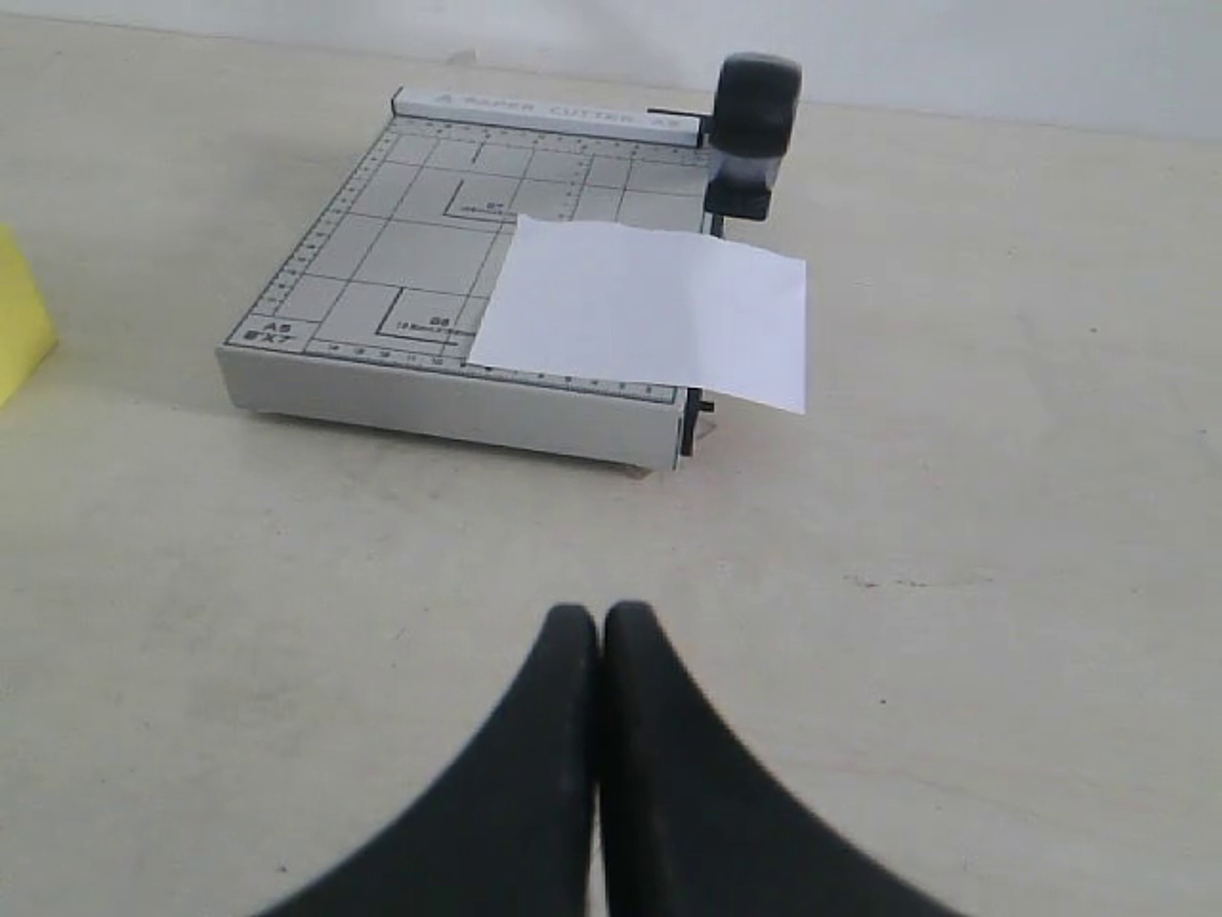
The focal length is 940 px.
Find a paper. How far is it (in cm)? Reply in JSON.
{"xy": [596, 300], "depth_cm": 38.5}
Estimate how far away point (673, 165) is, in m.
0.474
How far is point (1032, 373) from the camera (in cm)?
41.9
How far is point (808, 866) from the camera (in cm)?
6.5
